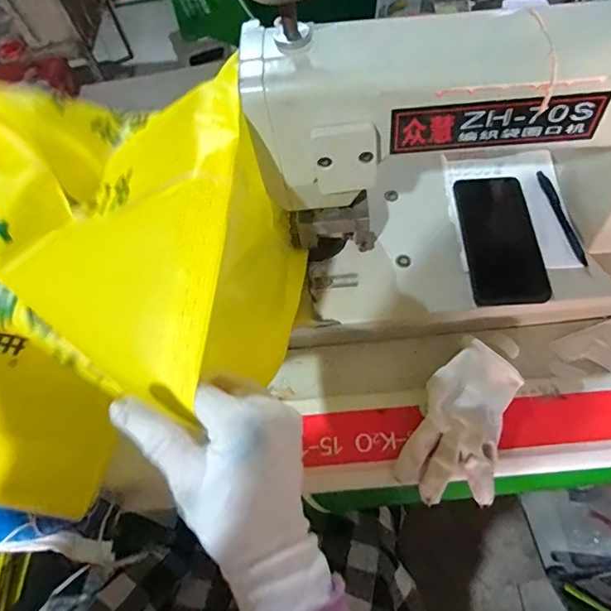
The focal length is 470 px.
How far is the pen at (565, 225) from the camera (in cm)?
53.9
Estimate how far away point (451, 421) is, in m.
0.440
